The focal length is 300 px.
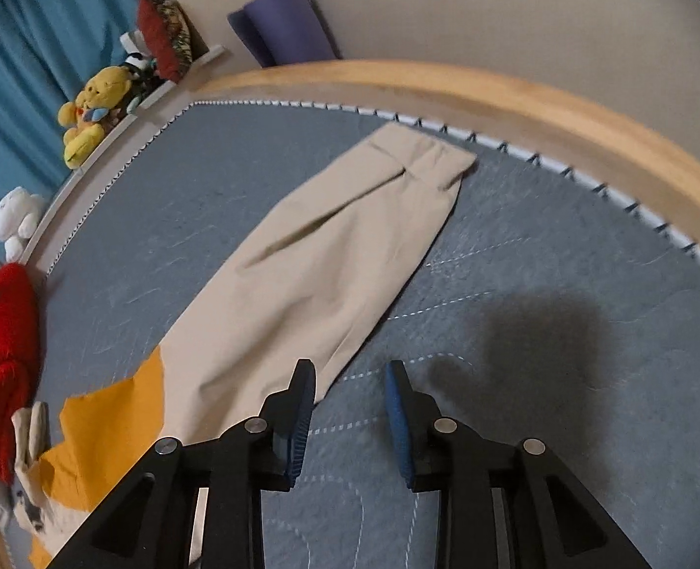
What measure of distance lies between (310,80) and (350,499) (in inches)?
18.84

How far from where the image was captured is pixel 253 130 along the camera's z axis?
0.43 metres

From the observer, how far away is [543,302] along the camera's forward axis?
0.544 feet

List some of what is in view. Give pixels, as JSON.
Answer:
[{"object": "purple mat", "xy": [283, 24]}]

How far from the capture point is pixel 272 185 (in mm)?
323

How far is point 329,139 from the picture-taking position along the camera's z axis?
0.33 metres

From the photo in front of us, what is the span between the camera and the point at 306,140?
1.146 ft

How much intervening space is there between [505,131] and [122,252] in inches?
22.33

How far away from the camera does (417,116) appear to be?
289 mm

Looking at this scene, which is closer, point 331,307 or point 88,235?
point 331,307

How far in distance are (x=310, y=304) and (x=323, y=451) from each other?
0.10 m

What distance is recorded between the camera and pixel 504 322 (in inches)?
6.70

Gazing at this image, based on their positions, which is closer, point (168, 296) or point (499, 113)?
point (499, 113)

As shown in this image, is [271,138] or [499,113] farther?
[271,138]

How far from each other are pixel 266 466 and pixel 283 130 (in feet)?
1.39

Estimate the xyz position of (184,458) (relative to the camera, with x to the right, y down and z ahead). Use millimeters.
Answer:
(-48, 50, 68)

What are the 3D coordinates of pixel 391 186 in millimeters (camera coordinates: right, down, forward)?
(34, -80, 238)

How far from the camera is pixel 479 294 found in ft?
0.61
